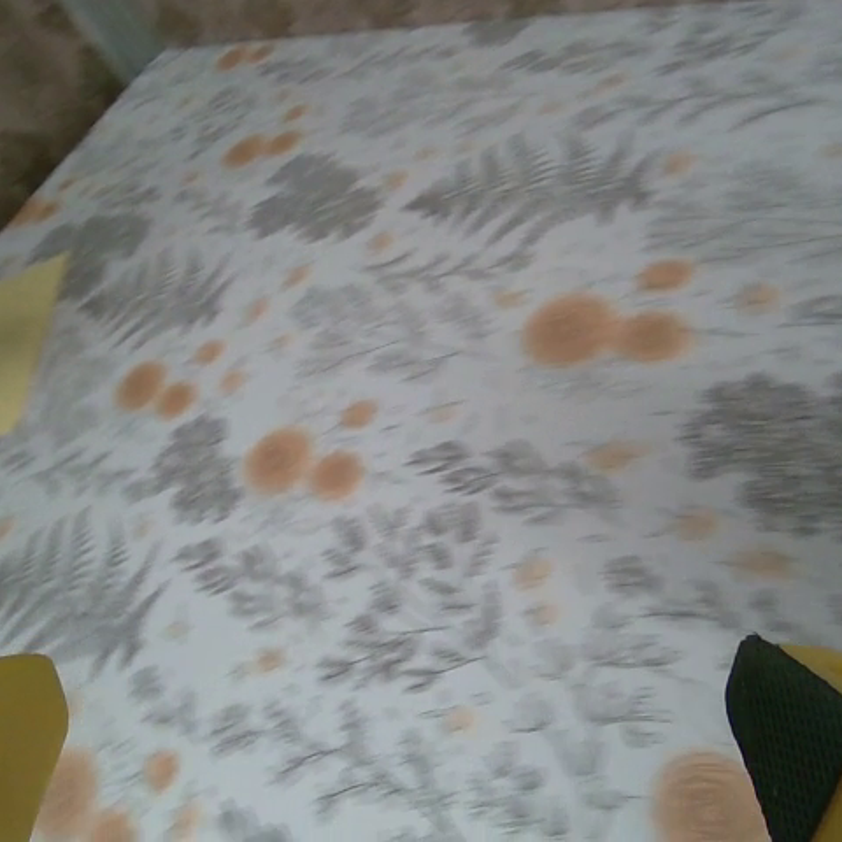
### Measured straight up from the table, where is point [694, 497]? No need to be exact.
Its height is 0 millimeters.

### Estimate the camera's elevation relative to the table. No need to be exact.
The camera is at 283 millimeters.

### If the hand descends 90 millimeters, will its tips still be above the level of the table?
yes

